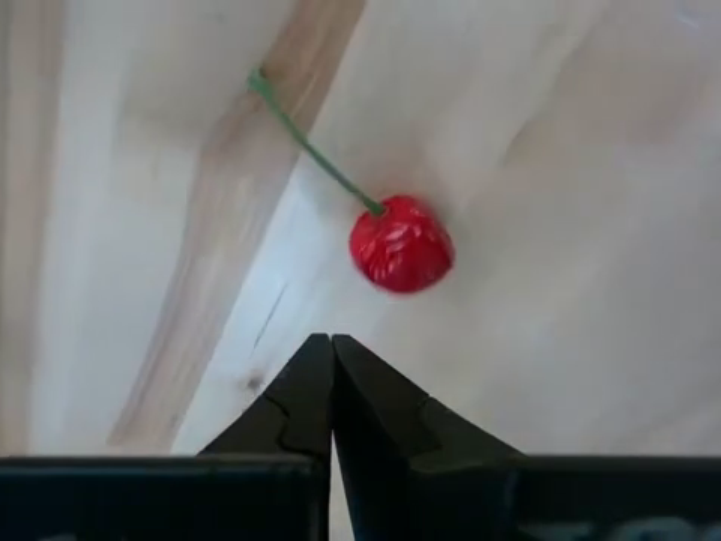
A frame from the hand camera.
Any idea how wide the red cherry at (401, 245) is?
2 cm.
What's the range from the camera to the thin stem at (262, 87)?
11 cm.
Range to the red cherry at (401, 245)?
12 cm.
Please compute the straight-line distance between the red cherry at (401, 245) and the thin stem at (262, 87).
5 cm.
